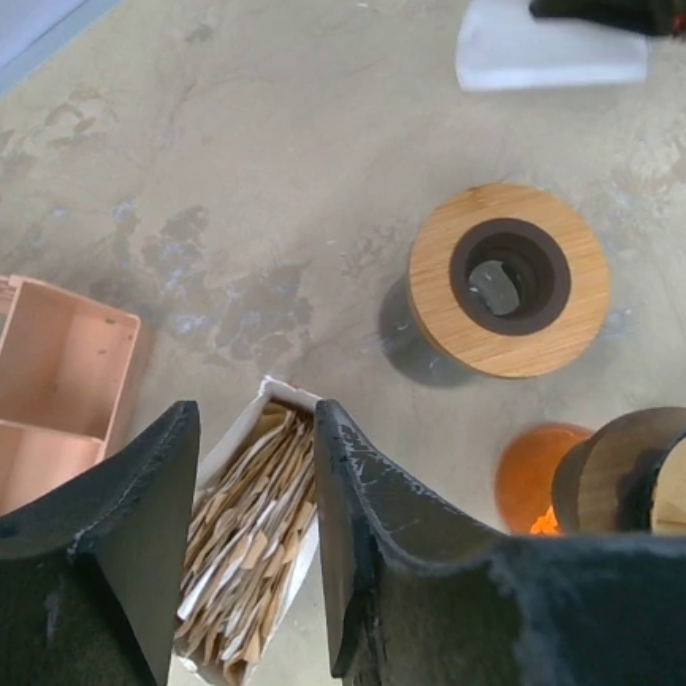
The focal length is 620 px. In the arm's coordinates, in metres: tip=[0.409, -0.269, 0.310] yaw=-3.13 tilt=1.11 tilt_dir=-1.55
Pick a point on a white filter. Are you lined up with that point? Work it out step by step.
White filter: pixel (544, 51)
Where the gripper would land if lowered straight down: (278, 453)
Gap right in the picture ≈ 0.166 m
Gap up in the picture ≈ 0.241 m
Picture right, in the arm's axes = (cos(yaw), sin(yaw)) = (cos(-3.13), sin(-3.13)) = (-1.000, -0.012)
Picture up, in the arm's axes = (-sin(yaw), cos(yaw)) = (0.012, -1.000)
Move = gap right × picture right + gap up × picture up = 0.166 × (-1.000, -0.012) + 0.241 × (0.012, -1.000) = (-0.163, -0.243) m
Goal = tip + move = (0.409, -0.269) + (-0.163, -0.243) = (0.246, -0.512) m
Length of the move = √((-0.163)² + (-0.243)²) = 0.293 m
Lined up (within 0.02 m)? 0.293 ≥ 0.02, so no
